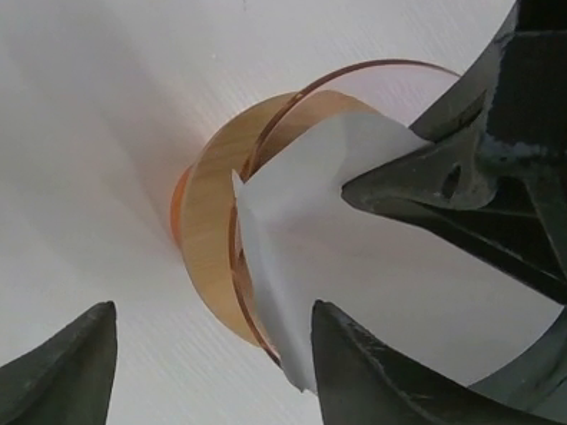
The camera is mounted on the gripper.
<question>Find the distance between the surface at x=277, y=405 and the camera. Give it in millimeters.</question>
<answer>Close to 400 mm.</answer>
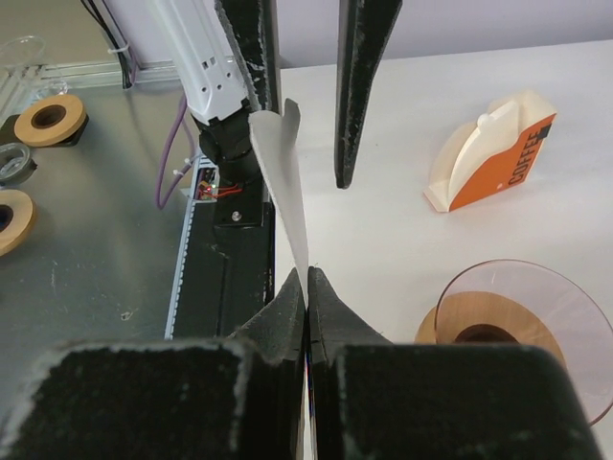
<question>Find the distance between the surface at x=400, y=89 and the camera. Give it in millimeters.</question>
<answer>Close to 679 mm.</answer>
